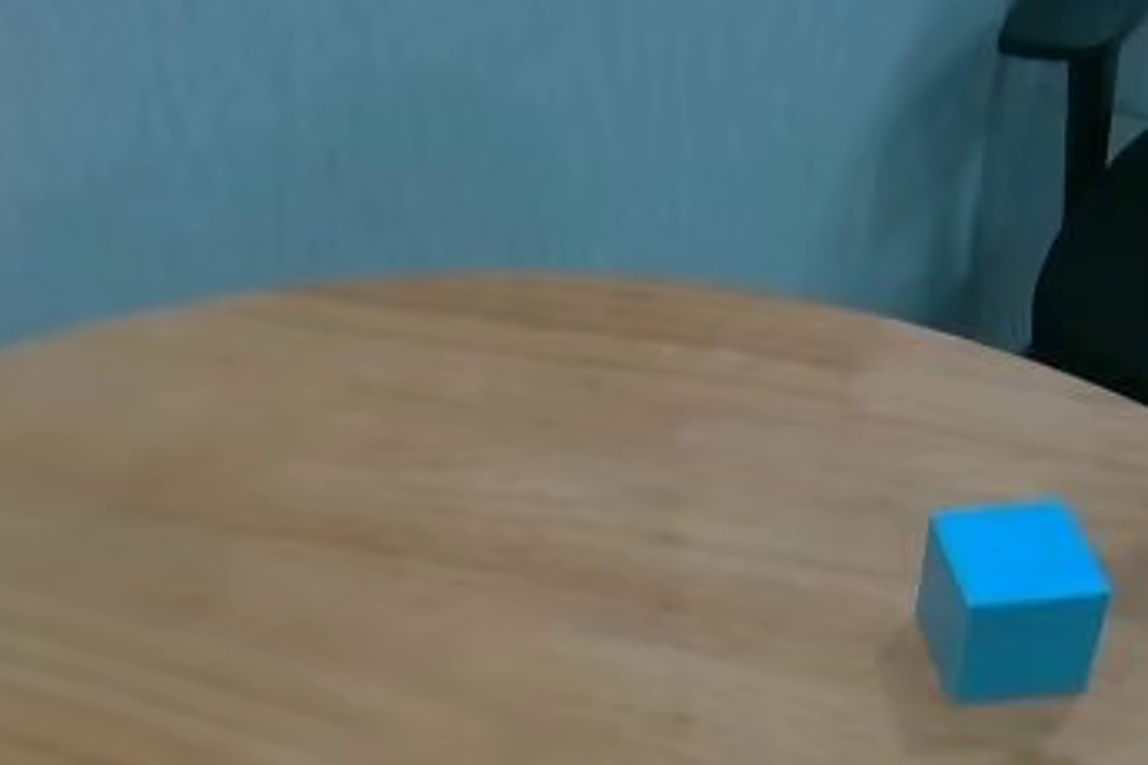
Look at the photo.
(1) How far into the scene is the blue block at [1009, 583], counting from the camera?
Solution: The camera is 26.9 cm from the blue block at [1009, 583].
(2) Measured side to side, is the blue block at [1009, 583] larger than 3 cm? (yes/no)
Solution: Yes
